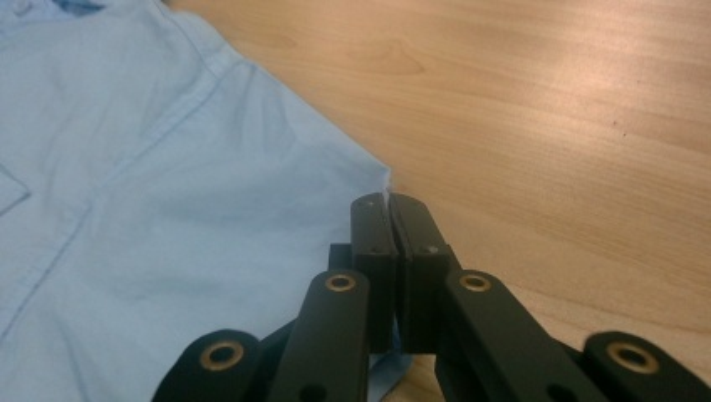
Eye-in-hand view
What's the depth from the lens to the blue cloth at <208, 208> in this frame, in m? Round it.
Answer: 0.14 m
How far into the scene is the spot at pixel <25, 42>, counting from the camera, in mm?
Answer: 211 mm
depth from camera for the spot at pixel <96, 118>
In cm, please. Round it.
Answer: 17 cm
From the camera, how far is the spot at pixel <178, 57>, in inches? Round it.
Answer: 7 in
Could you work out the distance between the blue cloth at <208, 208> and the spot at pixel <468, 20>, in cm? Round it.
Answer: 15 cm
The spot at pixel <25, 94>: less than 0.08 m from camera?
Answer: No
